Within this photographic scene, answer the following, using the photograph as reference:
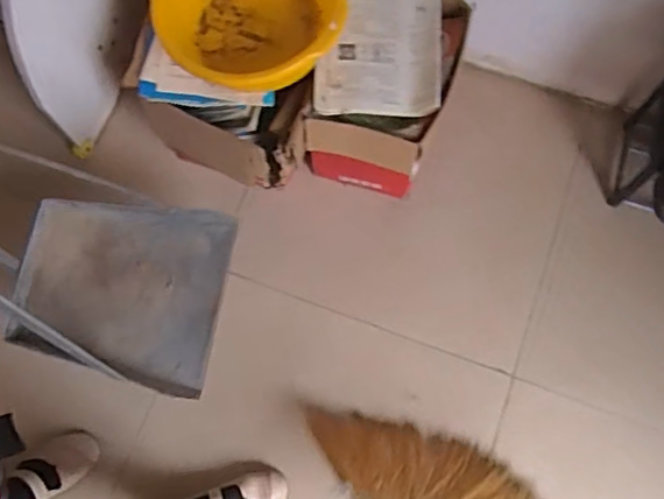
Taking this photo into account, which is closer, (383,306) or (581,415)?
(581,415)

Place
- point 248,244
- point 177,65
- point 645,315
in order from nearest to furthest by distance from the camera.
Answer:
1. point 177,65
2. point 645,315
3. point 248,244

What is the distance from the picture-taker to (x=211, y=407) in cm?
126.2

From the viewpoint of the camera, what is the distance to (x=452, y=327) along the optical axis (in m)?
1.31

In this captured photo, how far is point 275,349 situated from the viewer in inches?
49.75

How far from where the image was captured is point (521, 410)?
1195 millimetres

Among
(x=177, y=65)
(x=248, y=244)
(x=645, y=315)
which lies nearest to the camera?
(x=177, y=65)

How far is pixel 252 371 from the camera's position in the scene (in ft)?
4.14

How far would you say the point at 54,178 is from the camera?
1377mm

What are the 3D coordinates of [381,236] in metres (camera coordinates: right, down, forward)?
(0.104, -0.027, 1.355)

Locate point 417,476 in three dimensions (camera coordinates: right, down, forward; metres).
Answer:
(0.139, 0.366, 1.048)

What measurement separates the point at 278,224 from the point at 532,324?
561 millimetres

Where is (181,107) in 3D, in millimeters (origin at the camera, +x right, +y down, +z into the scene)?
(-262, -247, 1155)

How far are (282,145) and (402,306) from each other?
43.2cm

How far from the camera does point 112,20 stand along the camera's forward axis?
1293 mm

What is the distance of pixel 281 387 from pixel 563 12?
0.88 m

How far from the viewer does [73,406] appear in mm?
1272

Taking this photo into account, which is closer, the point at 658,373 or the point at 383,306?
the point at 658,373

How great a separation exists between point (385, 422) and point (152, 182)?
27.23 inches

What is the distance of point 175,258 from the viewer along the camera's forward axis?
44.55 inches

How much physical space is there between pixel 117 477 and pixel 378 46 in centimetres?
88.4

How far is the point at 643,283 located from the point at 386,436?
23.32 inches
